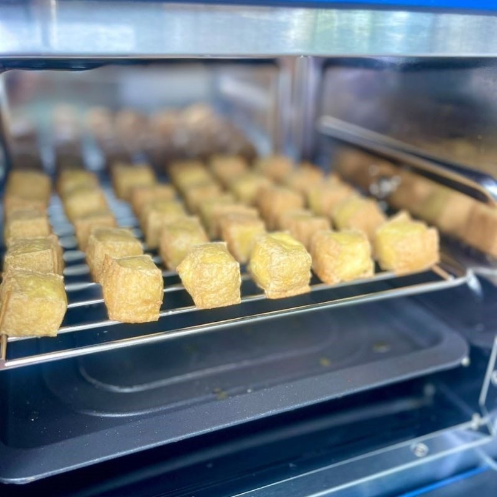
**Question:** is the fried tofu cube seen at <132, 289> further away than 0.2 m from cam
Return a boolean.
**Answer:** true

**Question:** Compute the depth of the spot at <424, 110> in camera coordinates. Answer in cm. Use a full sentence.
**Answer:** From the viewpoint of this photo, the spot at <424, 110> is 47.0 cm away.

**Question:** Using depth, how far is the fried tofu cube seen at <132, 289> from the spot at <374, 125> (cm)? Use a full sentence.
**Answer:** The vector from the fried tofu cube seen at <132, 289> to the spot at <374, 125> has a length of 22.7 cm.

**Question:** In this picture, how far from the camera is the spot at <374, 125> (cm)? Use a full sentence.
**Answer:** The spot at <374, 125> has a depth from the camera of 52.6 cm.

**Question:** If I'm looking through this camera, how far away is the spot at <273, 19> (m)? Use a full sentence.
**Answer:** Relative to the camera, the spot at <273, 19> sits at a depth of 0.352 m.

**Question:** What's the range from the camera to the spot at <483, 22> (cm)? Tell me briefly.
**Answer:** The spot at <483, 22> sits 37.1 cm from the camera.

